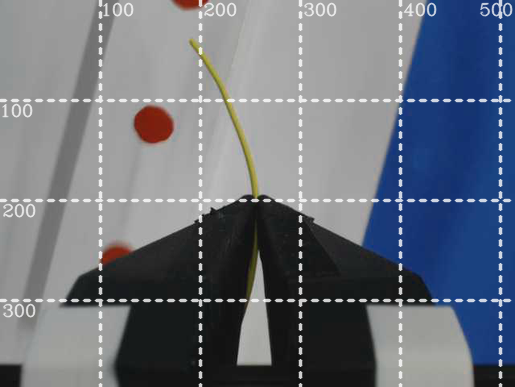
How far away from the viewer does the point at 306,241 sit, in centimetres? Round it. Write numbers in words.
Ten centimetres.
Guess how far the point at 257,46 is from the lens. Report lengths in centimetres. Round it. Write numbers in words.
Twenty-four centimetres.
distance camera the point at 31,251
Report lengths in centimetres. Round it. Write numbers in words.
Twenty-four centimetres.
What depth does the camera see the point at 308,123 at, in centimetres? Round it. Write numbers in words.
Twenty-five centimetres.
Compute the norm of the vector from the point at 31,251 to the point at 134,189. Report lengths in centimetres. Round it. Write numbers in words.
Six centimetres.
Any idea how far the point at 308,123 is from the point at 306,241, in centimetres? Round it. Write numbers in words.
Fifteen centimetres.
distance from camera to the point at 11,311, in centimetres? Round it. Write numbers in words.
Twenty-four centimetres.
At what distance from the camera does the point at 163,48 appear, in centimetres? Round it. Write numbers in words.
Twenty-two centimetres.
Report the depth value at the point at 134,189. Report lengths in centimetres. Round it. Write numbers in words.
Twenty-two centimetres.
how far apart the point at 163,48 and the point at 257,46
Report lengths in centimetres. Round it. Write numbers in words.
Five centimetres.
